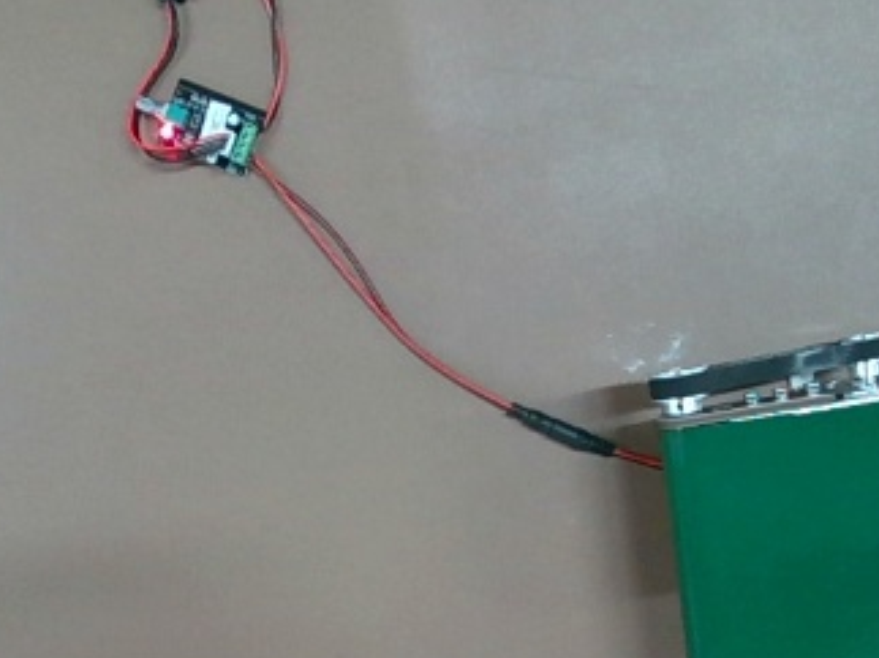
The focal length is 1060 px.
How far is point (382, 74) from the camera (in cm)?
54.7
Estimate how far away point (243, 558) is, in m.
0.589
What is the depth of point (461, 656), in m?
0.592
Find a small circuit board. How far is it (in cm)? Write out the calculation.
Pixel: (205, 115)
Opposite edges: (166, 108), (253, 145)
Size in pixels = √((253 - 166)² + (145 - 108)²) = 95 px
Actual size ≈ 4.9 cm
Depth = focal length × actual size / size in pixels = 1060 × 4.9 / 95 = 54.7 cm
